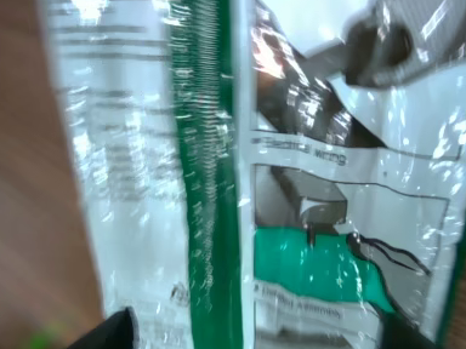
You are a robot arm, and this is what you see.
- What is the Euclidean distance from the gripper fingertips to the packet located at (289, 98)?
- approximately 5.7 centimetres
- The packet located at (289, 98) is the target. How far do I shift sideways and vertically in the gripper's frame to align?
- 0.8 centimetres right; 5.0 centimetres up
